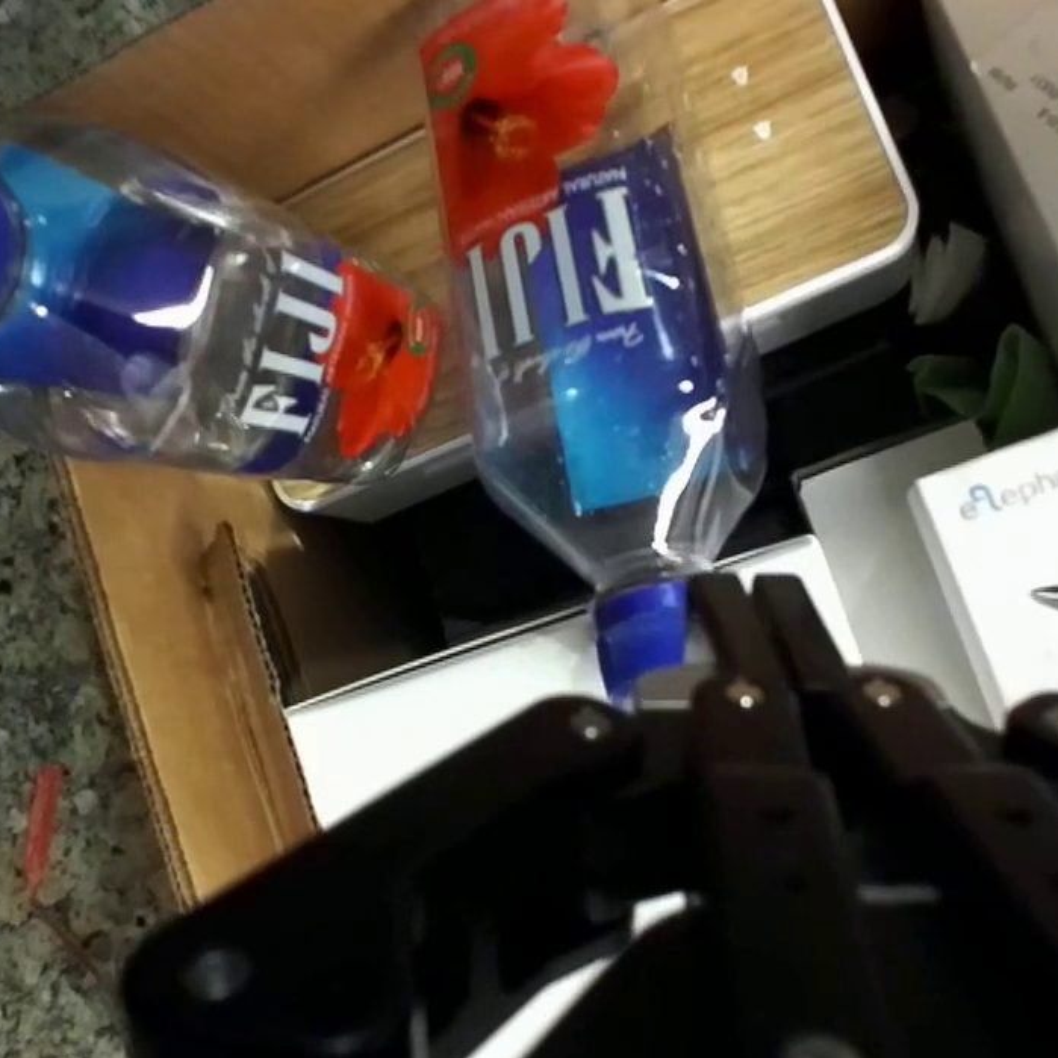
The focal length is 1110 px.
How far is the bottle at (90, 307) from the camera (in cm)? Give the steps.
Real size: about 6.3 cm
Opposite edges: (30, 443), (159, 154)
Size in pixels = sqrt((159 - 30)^2 + (443 - 154)^2) = 316 px
Depth = focal length * real size / size in pixels = 1110 * 6.3 / 316 = 22.1 cm
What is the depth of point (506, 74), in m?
0.258
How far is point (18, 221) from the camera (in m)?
0.187
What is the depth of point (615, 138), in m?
0.249
